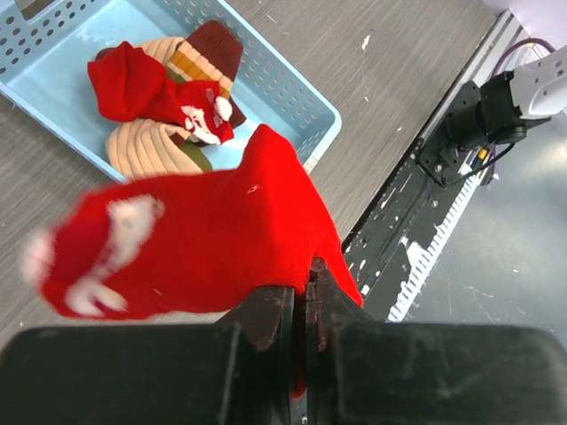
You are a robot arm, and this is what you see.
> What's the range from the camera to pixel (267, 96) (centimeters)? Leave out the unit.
47.4
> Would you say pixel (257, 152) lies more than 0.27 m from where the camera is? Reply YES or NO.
NO
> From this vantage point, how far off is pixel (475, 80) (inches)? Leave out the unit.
25.4
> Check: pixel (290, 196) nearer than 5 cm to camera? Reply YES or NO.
NO
